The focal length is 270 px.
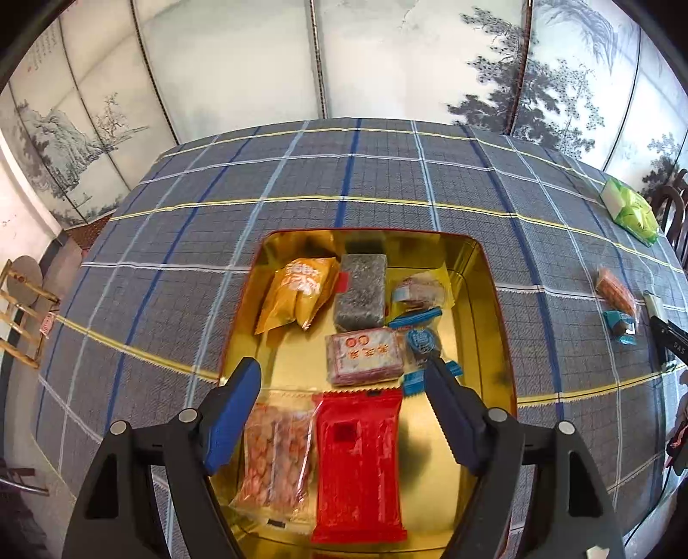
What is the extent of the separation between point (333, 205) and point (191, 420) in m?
0.268

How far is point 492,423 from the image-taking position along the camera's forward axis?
0.064 m

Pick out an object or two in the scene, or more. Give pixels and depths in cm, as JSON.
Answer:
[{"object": "grey seed bar", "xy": [360, 291], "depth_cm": 19.4}, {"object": "peanut bag", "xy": [277, 451], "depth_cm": 14.1}, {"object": "pink pack", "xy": [364, 355], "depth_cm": 17.1}, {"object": "red pack", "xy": [357, 460], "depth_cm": 14.2}, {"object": "yellow bag", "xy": [298, 293], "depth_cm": 18.8}, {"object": "gold tin", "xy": [494, 318], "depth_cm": 15.9}]

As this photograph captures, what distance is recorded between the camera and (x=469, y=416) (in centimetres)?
7.0

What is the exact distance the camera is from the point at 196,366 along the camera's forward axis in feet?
0.649

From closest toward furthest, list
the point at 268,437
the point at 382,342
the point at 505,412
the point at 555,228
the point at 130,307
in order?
the point at 505,412
the point at 268,437
the point at 382,342
the point at 130,307
the point at 555,228

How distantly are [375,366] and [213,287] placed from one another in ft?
0.579

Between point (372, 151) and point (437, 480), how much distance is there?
41.0 cm

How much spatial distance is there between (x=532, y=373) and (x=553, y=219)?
236 mm

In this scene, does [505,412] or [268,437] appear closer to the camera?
[505,412]

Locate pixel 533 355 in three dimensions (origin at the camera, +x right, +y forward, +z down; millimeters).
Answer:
(166, 182, 56)

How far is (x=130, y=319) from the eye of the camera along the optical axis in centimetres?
22.7

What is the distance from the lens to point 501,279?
224 millimetres

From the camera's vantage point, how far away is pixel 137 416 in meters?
0.170

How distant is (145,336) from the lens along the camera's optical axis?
0.705 ft

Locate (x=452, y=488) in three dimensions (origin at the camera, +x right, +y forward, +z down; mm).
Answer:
(77, 135, 137)

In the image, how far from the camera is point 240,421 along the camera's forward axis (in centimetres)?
8.5

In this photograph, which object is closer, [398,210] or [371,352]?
[371,352]
